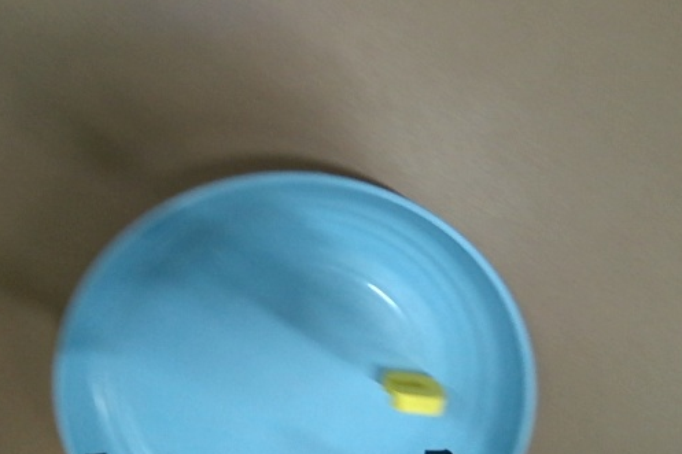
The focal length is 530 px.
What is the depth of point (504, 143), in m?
0.214
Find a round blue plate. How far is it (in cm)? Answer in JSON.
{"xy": [203, 344], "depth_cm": 23.1}
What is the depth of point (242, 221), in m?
0.211
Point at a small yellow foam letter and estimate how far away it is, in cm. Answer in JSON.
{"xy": [415, 391], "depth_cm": 22.1}
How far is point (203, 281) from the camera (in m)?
0.223
